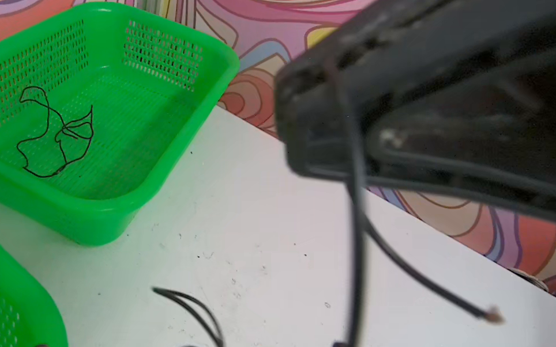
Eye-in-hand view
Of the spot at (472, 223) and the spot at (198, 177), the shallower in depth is the spot at (198, 177).
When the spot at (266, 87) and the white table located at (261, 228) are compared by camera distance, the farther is the spot at (266, 87).
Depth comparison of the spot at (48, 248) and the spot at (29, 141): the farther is the spot at (29, 141).
